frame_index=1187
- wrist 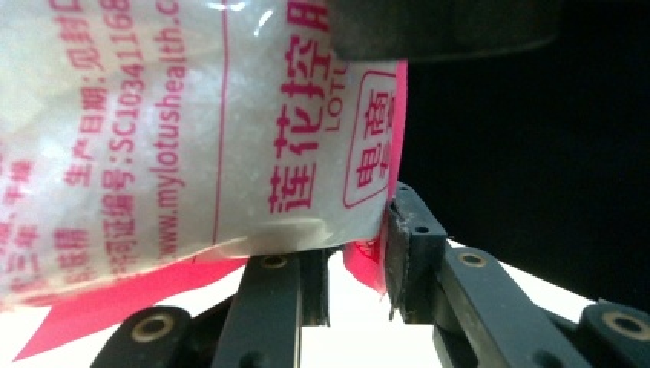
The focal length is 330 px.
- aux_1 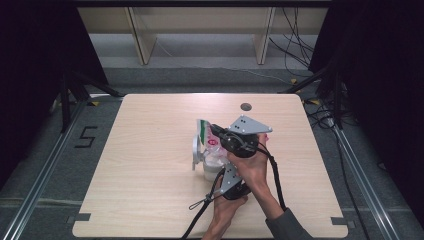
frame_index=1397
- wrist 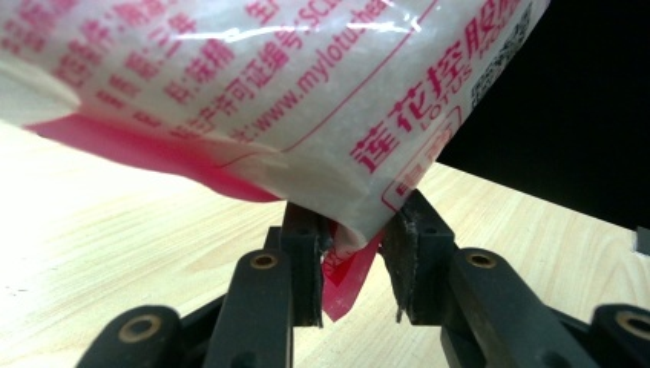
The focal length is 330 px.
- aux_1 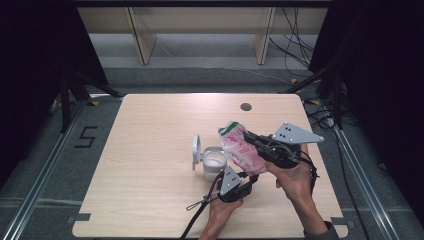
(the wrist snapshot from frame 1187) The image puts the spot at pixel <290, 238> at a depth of 3 in.
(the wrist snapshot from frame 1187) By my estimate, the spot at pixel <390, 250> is 3 in from the camera.
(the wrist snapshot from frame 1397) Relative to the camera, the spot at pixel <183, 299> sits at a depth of 6 in.
